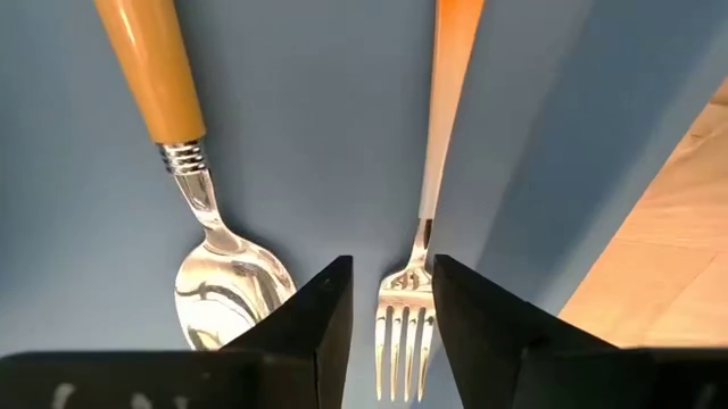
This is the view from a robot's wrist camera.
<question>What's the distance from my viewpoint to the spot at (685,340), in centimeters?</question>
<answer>The spot at (685,340) sits about 15.9 cm away.</answer>
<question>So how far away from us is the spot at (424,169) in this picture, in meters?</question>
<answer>Approximately 0.104 m.</answer>
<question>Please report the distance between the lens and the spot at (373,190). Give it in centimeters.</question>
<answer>Close to 11.1 cm.</answer>
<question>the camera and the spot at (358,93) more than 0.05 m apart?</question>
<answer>Yes.</answer>
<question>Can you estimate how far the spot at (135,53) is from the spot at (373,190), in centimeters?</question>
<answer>They're about 6.7 cm apart.</answer>
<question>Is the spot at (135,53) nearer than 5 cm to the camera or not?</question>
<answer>No.</answer>
